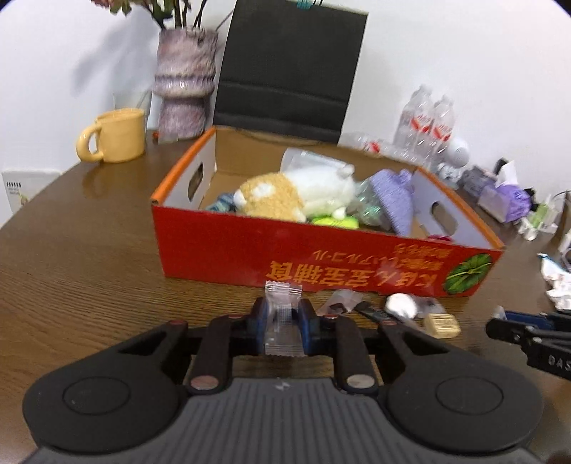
Say the depth of pixel column 300, row 205. Reply in plain English.
Answer:
Looks like 24.1 centimetres.
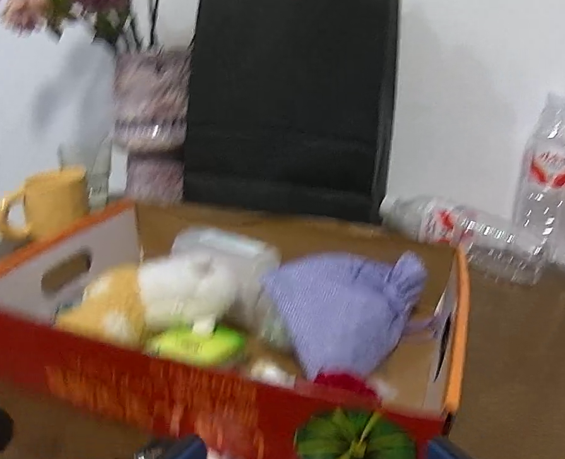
Say the depth of pixel column 158, row 28. Reply in plain English.
Answer:
Looks like 71.2 centimetres.
